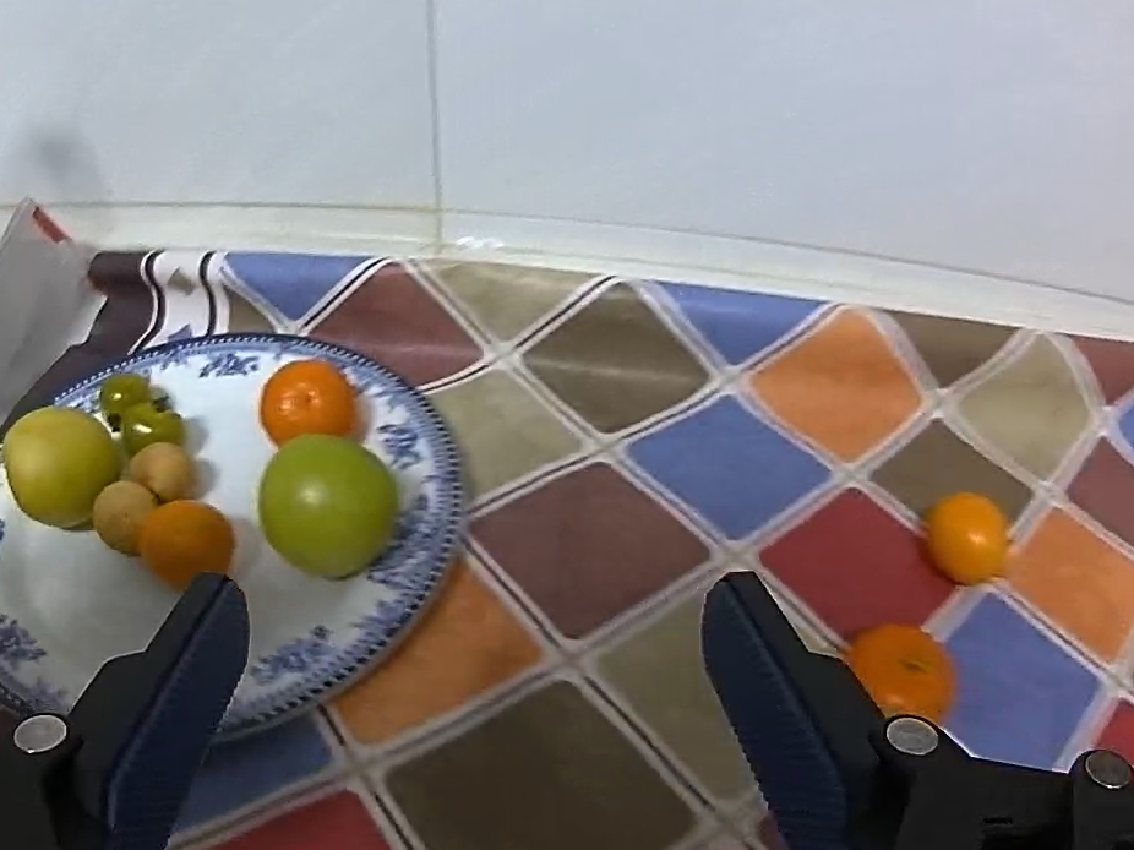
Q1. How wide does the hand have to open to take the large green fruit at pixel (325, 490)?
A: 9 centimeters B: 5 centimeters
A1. B

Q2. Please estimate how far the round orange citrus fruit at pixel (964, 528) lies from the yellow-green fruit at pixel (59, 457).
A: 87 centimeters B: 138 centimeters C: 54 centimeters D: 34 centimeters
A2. D

